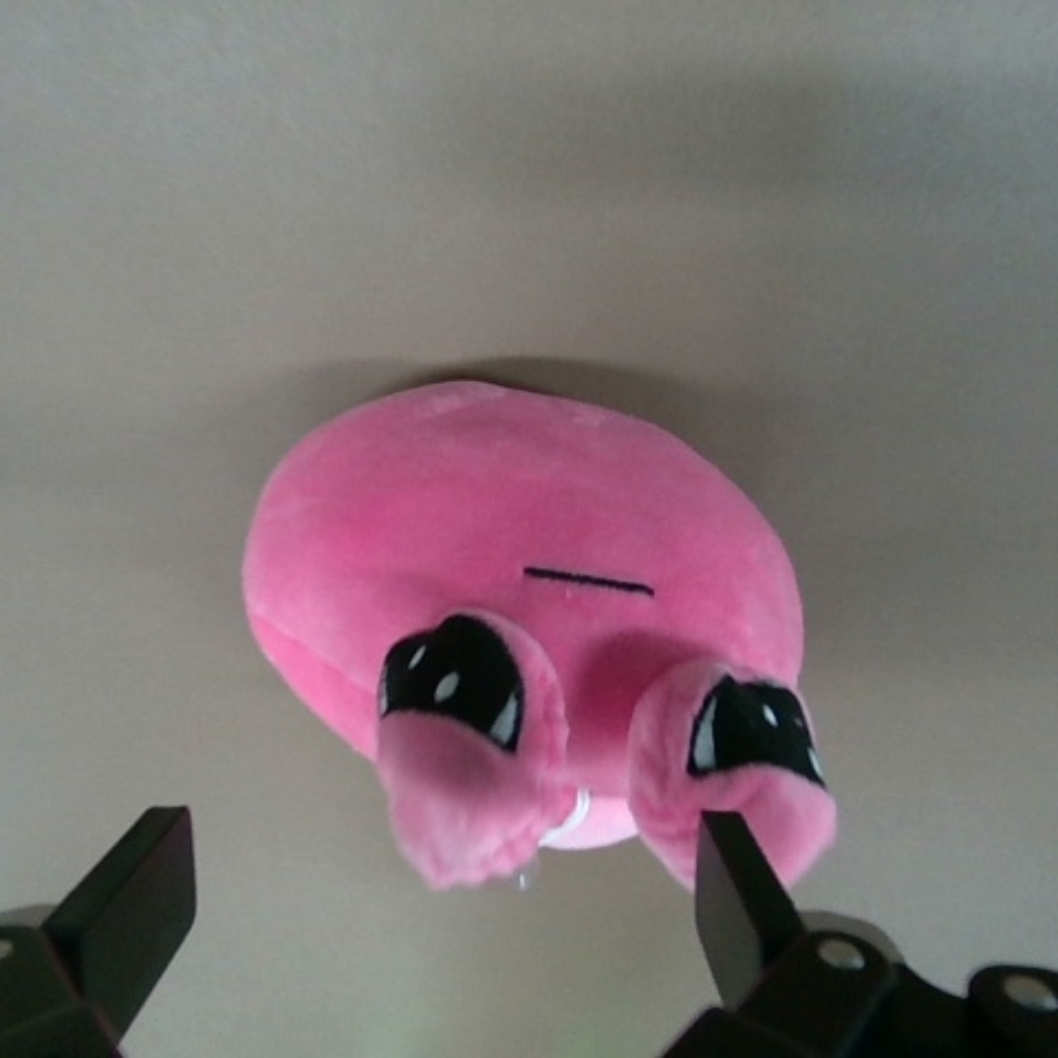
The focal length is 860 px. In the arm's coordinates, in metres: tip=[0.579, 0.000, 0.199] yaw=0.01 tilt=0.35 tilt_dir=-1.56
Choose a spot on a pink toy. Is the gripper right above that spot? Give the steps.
Pink toy: pixel (514, 589)
Going straight down, the gripper lands at: (446, 839)
Error right in the picture ≈ 0.015 m
Error up in the picture ≈ 0.018 m
Picture right, in the arm's axes = (cos(yaw), sin(yaw)) = (cos(0.01), sin(0.01)) = (1.000, 0.010)
Picture up, in the arm's axes = (-sin(yaw), cos(yaw)) = (-0.010, 1.000)
Move = error right × picture right + error up × picture up = 0.015 × (1.000, 0.010) + 0.018 × (-0.010, 1.000) = (0.015, 0.018) m
Target = tip + move = (0.579, 0.000) + (0.015, 0.018) = (0.594, 0.018) m
Length of the move = √(0.015² + 0.018²) = 0.023 m
Lined up (within 0.02 m)? 0.023 ≥ 0.02, so no
